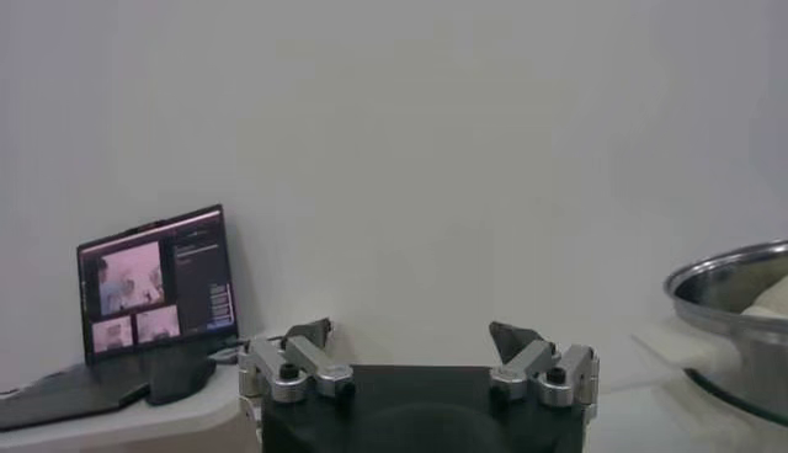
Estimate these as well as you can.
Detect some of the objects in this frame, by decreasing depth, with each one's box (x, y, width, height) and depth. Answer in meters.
- black laptop: [0, 206, 238, 225], 0.800 m
- black computer mouse: [147, 357, 68, 48], 0.491 m
- metal pan: [665, 240, 123, 182], 0.419 m

